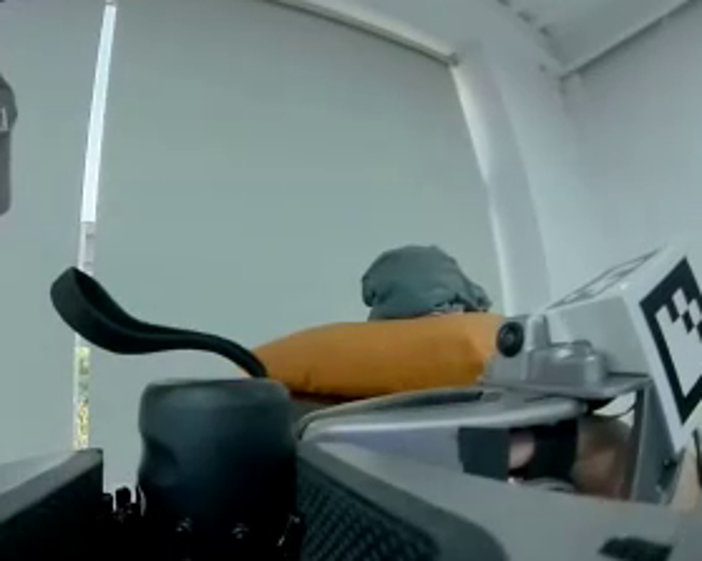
Q1. Tell me the distance from the viewpoint to the spot located at (220, 441). Report lengths in centimetres. Format: JSON
A1. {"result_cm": 8.0}

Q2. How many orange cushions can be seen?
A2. There is one orange cushion.

Q3. Need to know if the surface at (308, 449) is further from the camera than the surface at (290, 86). Format: JSON
A3. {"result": false}

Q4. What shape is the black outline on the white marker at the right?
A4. Square, seen at an angle

Q5. Measure the surface at (308, 449) to the spot located at (220, 441), straight line. Report lengths in centimetres. Format: JSON
A5. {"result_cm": 2.4}

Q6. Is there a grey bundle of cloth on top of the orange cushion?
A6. Yes, there is.

